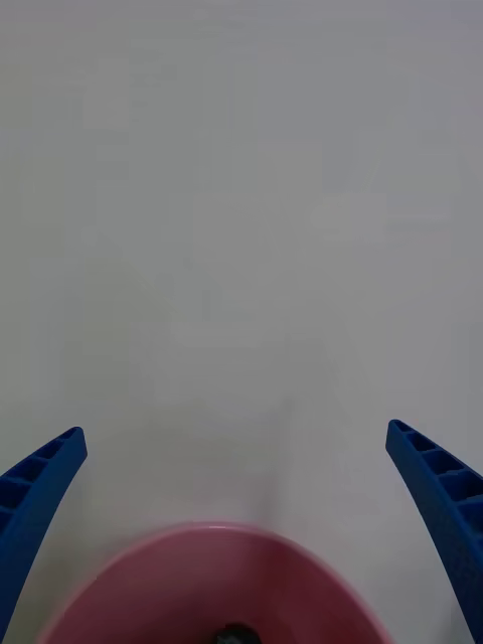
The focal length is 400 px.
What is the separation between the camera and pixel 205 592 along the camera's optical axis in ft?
0.788

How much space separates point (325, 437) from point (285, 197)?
144 mm

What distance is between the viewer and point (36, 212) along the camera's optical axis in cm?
16.5

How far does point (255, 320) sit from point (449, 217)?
12.1 centimetres

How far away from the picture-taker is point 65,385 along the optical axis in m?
0.192

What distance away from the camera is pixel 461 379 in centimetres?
25.5

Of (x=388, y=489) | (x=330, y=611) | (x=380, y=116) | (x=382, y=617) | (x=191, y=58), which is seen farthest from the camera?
(x=382, y=617)

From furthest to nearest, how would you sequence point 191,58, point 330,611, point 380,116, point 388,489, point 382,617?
point 382,617, point 388,489, point 330,611, point 380,116, point 191,58

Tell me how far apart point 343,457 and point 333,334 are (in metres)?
0.087

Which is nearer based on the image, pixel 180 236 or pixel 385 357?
pixel 180 236

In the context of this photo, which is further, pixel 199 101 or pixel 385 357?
pixel 385 357

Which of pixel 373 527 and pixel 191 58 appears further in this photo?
pixel 373 527

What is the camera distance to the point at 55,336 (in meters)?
0.183

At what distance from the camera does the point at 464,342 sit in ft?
0.804

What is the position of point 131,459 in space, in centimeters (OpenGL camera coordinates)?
(-5.9, -7.4, -21.4)

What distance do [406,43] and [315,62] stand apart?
0.047 metres

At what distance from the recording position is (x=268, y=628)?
0.790 ft

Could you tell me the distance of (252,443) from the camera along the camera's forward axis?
0.231m

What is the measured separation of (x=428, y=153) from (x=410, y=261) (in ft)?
0.181

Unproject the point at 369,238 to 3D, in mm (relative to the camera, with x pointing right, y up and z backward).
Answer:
(68, 45, -207)

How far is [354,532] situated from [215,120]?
0.276m

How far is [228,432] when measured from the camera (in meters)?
0.224

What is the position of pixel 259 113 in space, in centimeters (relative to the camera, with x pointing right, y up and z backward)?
(0.8, 9.4, -17.5)
